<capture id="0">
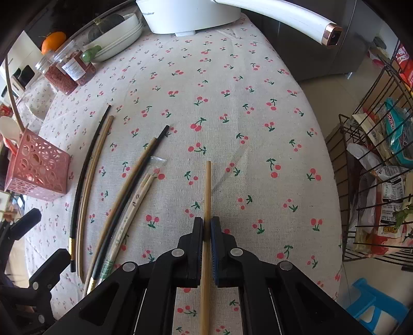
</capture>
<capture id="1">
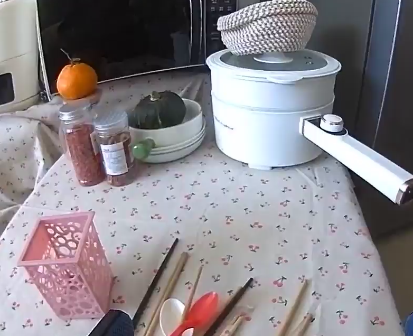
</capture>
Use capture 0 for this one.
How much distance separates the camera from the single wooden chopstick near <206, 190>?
About 13.6 centimetres from the camera.
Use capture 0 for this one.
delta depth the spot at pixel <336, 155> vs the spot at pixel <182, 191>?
That's about 12.3 centimetres.
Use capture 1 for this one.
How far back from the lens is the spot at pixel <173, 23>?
About 68.0 centimetres from the camera.
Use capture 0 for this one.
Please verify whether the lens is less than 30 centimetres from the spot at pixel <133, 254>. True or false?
true
